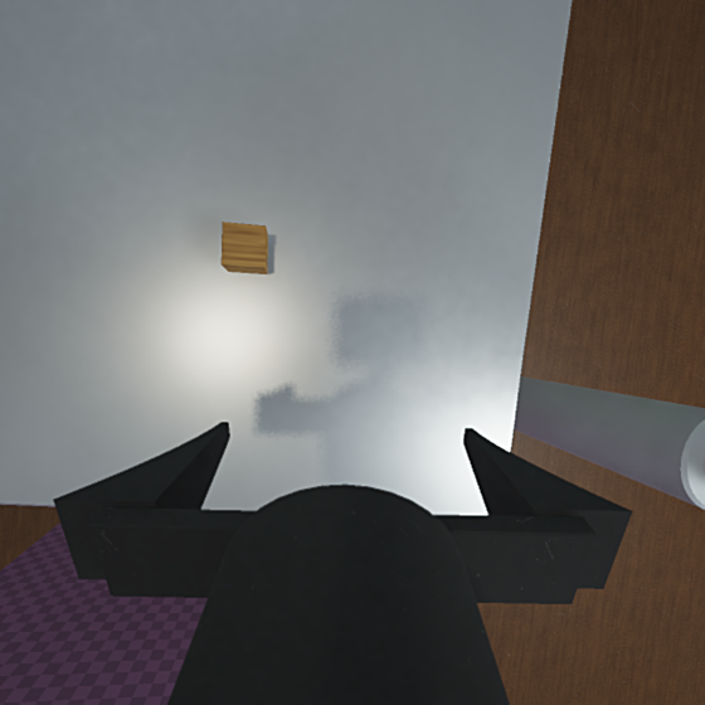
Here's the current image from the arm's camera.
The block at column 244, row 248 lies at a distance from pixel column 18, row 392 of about 7 inches.
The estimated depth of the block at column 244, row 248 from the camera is 9 inches.
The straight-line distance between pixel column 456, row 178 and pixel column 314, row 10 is 6 inches.
